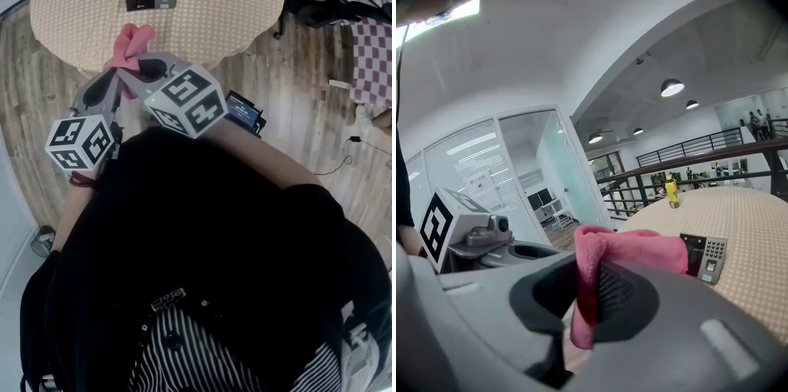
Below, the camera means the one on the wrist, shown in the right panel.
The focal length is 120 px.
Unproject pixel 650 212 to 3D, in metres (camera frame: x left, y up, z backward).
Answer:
(-0.428, -0.120, -0.814)

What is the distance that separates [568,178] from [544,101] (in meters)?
1.517

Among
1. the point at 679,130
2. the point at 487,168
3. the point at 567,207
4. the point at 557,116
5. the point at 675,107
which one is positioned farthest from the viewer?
the point at 679,130

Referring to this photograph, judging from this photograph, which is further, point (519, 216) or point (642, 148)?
point (642, 148)

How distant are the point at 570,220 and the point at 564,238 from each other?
899mm

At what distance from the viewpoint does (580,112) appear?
1801 millimetres

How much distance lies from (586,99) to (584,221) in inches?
95.06

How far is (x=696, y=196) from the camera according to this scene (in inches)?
26.88

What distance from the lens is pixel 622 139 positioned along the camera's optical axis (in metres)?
4.955

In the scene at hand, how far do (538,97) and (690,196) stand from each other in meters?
2.426

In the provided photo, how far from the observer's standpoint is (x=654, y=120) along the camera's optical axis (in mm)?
5298

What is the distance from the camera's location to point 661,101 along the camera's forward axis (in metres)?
4.272

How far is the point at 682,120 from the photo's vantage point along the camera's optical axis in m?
4.508

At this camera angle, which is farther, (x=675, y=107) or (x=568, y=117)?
(x=675, y=107)

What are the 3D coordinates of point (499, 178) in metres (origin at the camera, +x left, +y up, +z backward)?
(1.193, 0.219, -1.255)

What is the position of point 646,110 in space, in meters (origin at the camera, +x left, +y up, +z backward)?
(-2.873, 4.453, -5.054)

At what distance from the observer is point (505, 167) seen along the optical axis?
130.0 cm

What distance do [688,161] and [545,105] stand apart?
214.2cm

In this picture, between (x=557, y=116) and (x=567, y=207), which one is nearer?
(x=557, y=116)

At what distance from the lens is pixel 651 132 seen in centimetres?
608.8

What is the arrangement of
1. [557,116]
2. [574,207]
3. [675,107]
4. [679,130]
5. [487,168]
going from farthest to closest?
1. [679,130]
2. [675,107]
3. [574,207]
4. [557,116]
5. [487,168]

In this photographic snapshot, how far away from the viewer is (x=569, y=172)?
2287 mm

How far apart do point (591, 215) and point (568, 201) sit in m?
0.971
